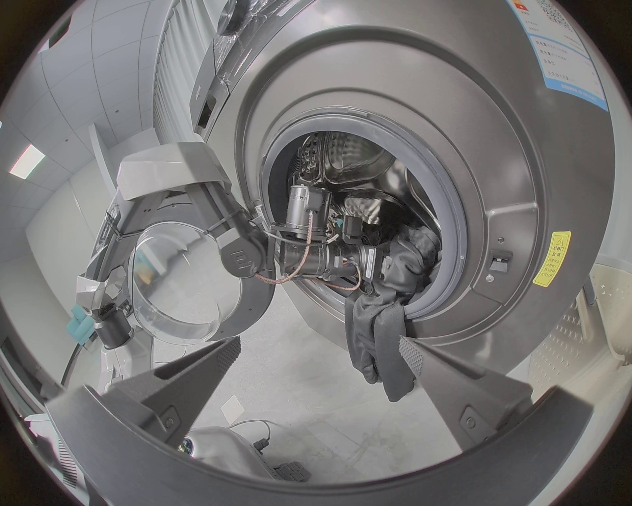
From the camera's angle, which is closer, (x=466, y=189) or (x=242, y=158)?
(x=466, y=189)

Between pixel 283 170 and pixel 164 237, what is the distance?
297 millimetres

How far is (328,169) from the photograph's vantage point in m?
0.514

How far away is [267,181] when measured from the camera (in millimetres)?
255

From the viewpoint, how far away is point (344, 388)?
437mm

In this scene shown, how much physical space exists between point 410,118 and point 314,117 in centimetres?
9.1

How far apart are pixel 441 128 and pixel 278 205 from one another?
275mm

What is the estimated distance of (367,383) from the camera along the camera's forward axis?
426 mm

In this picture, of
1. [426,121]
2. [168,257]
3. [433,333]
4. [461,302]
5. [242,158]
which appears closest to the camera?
[426,121]

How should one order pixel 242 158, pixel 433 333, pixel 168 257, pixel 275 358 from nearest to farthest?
1. pixel 433 333
2. pixel 242 158
3. pixel 168 257
4. pixel 275 358

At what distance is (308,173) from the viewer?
20.31 inches

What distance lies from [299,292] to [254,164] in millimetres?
337

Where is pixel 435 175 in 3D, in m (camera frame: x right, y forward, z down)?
(0.092, 0.109, -0.060)

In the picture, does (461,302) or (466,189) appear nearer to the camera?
(466,189)

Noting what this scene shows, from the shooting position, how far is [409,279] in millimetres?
224

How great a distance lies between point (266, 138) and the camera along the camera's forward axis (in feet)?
0.680

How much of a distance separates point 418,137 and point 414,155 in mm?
15

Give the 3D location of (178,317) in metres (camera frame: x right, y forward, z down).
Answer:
(-0.383, 0.375, 0.180)

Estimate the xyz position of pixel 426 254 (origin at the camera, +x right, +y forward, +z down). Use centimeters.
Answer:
(15.9, 22.2, 0.3)

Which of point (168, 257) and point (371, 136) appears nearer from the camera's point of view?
point (371, 136)

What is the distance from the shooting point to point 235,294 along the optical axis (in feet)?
1.257

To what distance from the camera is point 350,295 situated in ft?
1.076

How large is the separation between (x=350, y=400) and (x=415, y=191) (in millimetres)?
598
